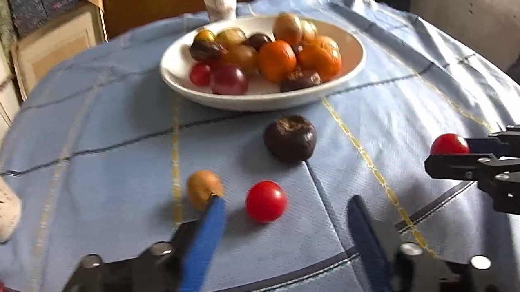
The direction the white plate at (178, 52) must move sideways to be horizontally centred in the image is right.
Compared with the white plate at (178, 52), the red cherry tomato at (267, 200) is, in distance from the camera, closer.
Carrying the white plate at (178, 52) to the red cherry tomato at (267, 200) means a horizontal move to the right in the frame.
